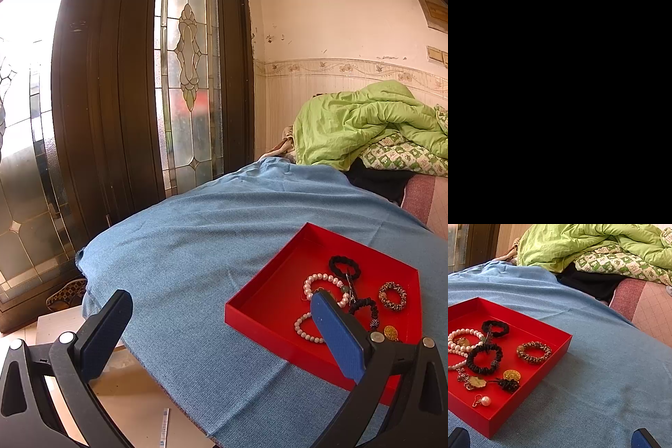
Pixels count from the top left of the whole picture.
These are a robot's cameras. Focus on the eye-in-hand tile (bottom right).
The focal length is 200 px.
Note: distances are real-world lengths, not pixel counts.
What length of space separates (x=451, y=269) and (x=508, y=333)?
35.97 inches

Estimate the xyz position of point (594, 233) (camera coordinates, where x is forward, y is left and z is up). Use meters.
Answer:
(0.722, -0.144, 0.432)

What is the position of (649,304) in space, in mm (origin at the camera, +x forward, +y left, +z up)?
(645, -320, 122)

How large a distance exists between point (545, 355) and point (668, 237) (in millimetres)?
664

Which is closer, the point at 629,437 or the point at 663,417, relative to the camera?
the point at 629,437

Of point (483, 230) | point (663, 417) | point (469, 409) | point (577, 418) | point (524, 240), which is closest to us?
point (469, 409)

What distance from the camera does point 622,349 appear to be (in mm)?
450

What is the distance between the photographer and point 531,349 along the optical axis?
0.342 meters

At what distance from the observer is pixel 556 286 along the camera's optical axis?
0.650m

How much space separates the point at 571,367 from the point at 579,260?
57.5 cm

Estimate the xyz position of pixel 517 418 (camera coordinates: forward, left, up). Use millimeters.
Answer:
(210, 50, -97)

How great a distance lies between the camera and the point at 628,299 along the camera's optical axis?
68.9 centimetres

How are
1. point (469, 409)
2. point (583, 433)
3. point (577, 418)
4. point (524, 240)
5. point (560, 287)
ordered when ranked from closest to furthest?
1. point (469, 409)
2. point (583, 433)
3. point (577, 418)
4. point (560, 287)
5. point (524, 240)

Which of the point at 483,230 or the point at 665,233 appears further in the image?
the point at 483,230

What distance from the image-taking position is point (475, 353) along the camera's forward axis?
0.902ft

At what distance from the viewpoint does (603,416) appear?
249mm

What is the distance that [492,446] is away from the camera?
0.553 ft

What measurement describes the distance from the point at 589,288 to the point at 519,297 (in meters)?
0.339

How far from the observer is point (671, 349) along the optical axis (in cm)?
56.7

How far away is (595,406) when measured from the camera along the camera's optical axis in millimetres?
263

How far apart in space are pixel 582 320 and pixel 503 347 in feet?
0.911

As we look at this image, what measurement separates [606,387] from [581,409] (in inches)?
3.02
